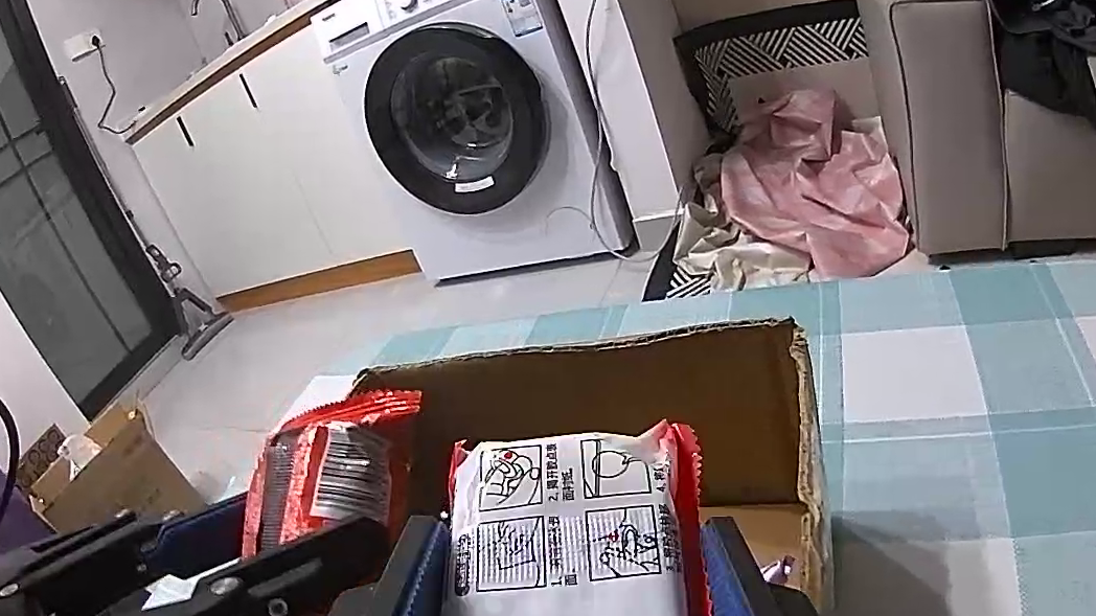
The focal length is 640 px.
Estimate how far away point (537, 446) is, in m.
0.124
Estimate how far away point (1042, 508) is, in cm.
21.2
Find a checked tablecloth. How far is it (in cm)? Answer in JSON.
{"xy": [1065, 492], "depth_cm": 21.1}
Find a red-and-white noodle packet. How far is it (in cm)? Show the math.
Pixel: (573, 554)
Opposite edges: (450, 570), (679, 541)
Apparent span = sqrt((679 - 450)^2 + (570 - 541)^2) = 231 px
True span ≈ 4.0 cm
Distance from the camera = focal length * true span / apparent span = 640 * 4.0 / 231 = 11.1 cm
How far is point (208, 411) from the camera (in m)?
1.698
